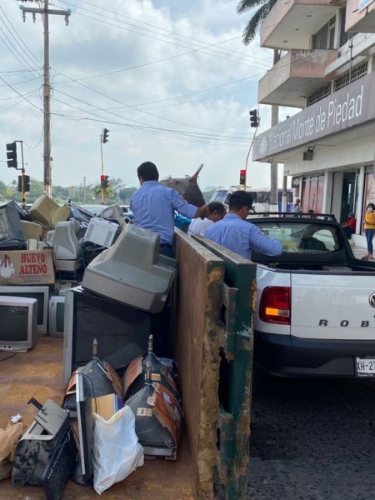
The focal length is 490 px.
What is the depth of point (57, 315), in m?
4.72
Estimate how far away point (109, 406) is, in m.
2.46
